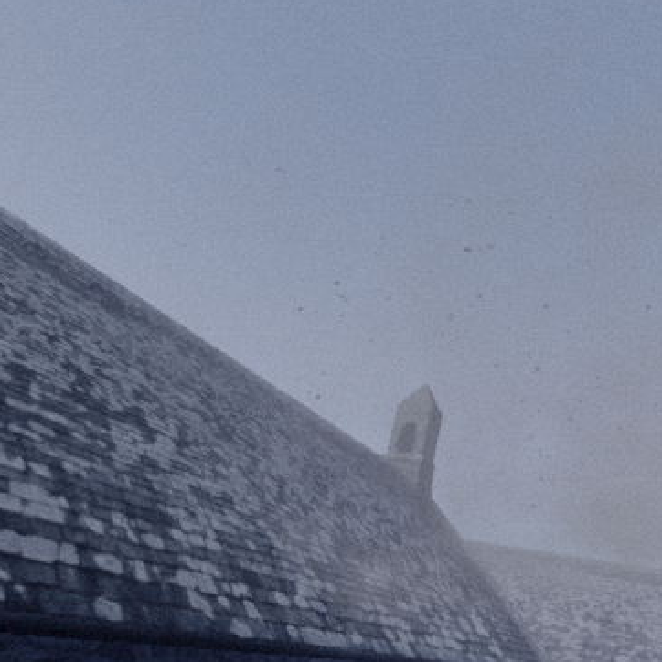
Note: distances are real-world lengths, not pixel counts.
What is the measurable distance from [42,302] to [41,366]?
2.24 metres

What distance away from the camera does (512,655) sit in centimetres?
1593

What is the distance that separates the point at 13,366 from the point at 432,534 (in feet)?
49.2

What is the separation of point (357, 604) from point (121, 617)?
576cm

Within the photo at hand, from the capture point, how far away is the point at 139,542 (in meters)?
7.12

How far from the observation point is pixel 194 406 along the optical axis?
39.4 ft

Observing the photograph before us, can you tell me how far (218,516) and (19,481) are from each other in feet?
11.0

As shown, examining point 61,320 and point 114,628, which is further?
point 61,320

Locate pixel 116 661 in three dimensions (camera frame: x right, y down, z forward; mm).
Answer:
(-2263, 3516, 5913)

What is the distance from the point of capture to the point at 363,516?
14767 mm

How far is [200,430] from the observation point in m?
11.2

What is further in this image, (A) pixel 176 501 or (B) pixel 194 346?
(B) pixel 194 346

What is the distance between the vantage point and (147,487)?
323 inches

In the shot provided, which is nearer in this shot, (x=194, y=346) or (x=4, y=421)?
(x=4, y=421)

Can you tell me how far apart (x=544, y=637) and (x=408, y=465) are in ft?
42.3

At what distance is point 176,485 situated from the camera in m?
8.83

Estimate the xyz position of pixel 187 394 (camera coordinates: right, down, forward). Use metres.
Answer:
(-2.93, 1.42, 12.29)

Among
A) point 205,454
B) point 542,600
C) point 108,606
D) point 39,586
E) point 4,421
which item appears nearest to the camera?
point 39,586

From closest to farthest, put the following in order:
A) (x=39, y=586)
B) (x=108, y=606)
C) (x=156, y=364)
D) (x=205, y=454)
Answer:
(x=39, y=586) → (x=108, y=606) → (x=205, y=454) → (x=156, y=364)

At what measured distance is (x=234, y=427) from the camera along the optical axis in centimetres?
1283

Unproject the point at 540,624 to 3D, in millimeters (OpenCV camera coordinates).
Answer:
(10907, 15385, 27789)

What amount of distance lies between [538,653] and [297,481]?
12.1 meters

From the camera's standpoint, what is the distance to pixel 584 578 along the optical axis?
30.8m
